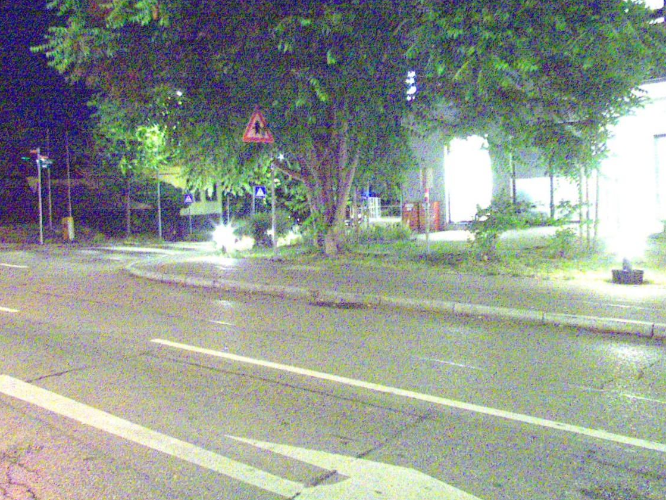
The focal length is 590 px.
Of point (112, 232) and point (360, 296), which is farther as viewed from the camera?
point (112, 232)

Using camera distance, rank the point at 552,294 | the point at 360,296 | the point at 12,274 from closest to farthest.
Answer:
the point at 552,294 < the point at 360,296 < the point at 12,274

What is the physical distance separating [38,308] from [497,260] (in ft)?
26.5

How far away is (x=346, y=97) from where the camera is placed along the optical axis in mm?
10492

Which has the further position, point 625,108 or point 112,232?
point 112,232

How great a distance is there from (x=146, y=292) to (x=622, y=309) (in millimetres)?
7033

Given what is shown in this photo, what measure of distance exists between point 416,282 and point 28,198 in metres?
39.9

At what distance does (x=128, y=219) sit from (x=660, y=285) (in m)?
27.2

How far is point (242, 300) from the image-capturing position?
9.19 meters

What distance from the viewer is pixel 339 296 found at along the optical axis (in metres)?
8.86

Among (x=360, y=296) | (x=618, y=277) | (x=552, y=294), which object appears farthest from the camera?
(x=618, y=277)

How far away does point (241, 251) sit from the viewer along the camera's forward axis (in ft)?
51.1

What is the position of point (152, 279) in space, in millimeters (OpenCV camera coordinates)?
(-3645, 578, 11736)

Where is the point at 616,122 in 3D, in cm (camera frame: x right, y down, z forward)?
(546, -241, 1187)

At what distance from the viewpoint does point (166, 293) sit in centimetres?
981

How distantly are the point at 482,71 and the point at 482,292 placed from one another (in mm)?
3060

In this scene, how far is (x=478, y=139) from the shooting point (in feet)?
43.6

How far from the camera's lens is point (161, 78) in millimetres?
11599

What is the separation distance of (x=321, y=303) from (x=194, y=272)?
3.74 metres

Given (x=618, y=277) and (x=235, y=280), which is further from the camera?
(x=235, y=280)

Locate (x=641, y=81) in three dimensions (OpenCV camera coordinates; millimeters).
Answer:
(6050, -3230, 12047)

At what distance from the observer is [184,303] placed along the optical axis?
883 cm

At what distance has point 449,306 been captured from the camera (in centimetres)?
789
